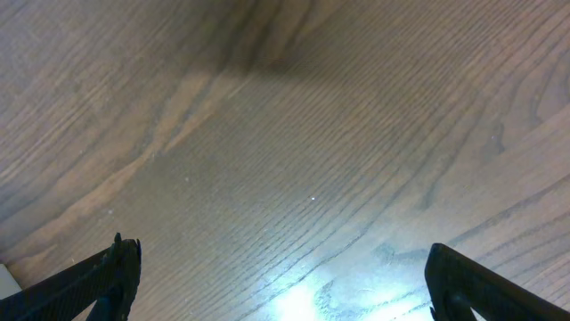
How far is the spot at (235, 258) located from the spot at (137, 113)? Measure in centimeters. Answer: About 15.7 centimeters.
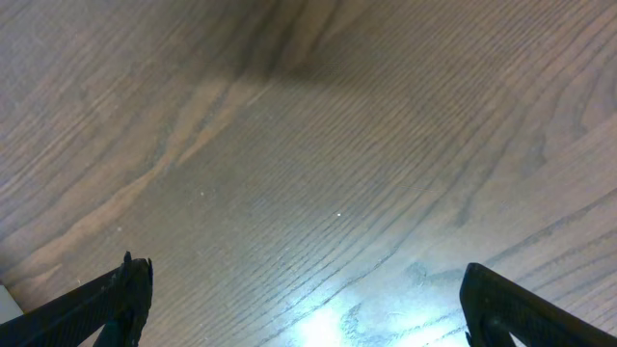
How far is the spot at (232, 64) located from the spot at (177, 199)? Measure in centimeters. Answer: About 12.0 centimeters.
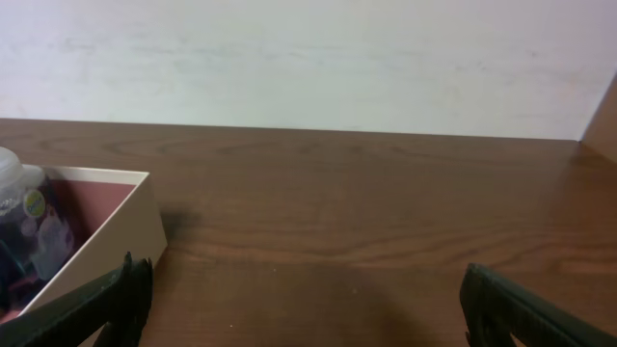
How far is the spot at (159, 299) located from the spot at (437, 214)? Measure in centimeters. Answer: About 32.9 centimeters.
